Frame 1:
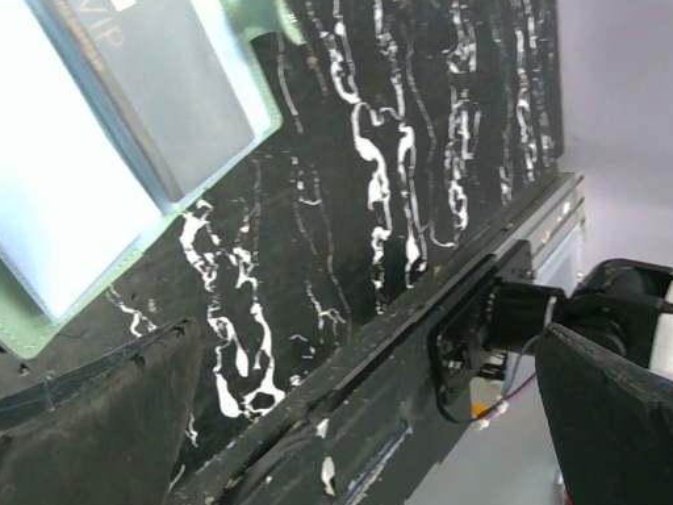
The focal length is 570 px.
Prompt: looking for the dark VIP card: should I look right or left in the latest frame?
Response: Left

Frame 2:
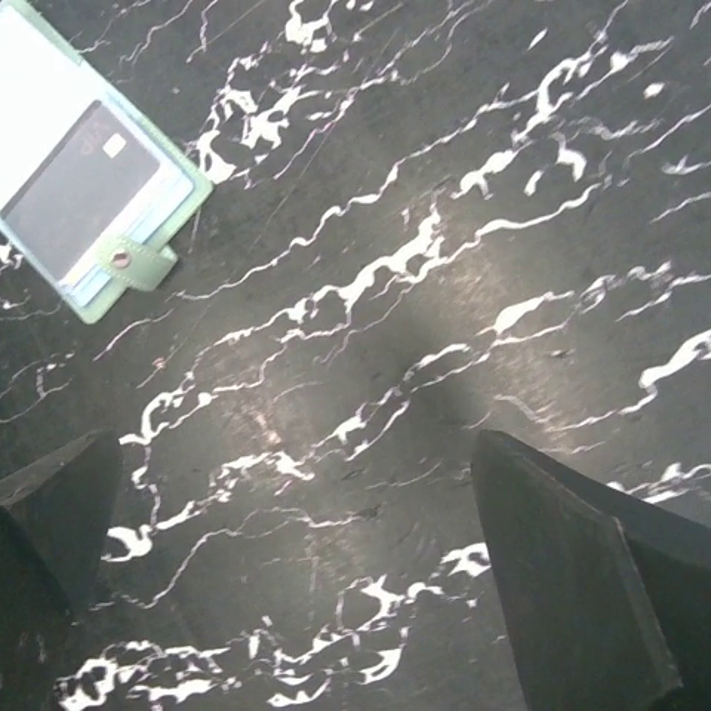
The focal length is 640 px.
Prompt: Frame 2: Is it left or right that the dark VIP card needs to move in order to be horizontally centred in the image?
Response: Right

